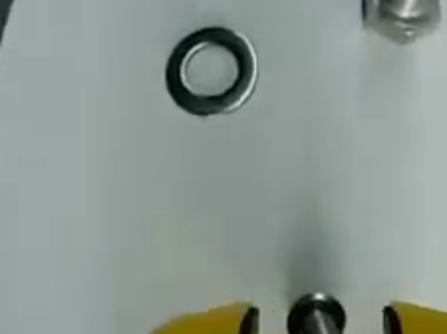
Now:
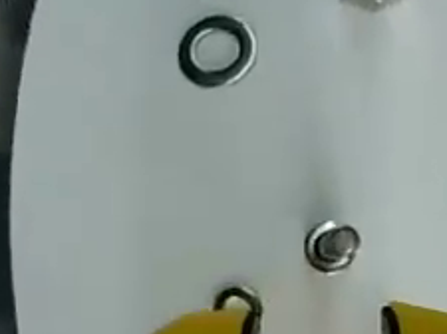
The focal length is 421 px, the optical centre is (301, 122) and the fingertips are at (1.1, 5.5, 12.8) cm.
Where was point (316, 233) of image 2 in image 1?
[312, 271]
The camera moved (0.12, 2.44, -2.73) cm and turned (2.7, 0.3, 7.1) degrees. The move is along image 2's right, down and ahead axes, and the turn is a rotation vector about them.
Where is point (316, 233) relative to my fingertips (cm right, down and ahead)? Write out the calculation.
Same point in image 1: (312, 271)
Lens distortion: too large to triangulate
Estimated depth ≈ 16.6 cm
Right of the camera = (x − centre x) × depth ÷ focal length = (316 − 301) × 16.6 ÷ 421 = 0.6 cm
Down from the camera = (y − centre y) × depth ÷ focal length = (233 − 122) × 16.6 ÷ 421 = 4.4 cm
Offset = (right, down, depth) − fingertips = (0.6, 4.4, 16.6) − (1.1, 5.5, 12.8) = (-0.5, -1.1, 3.8) cm
Is that point where the fingertips would close? no
